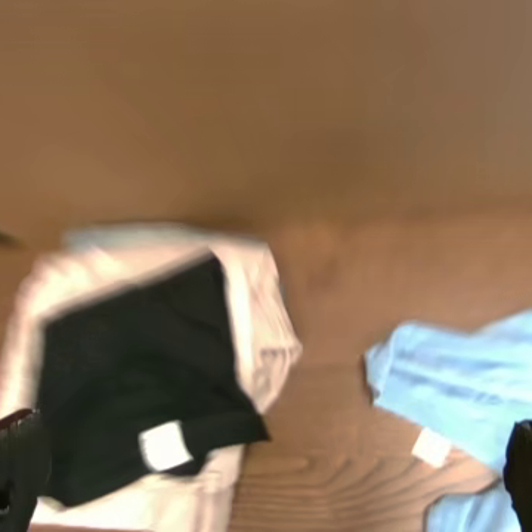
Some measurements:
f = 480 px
Measured across, the small tag @ <166, 452> comes to 34 mm.
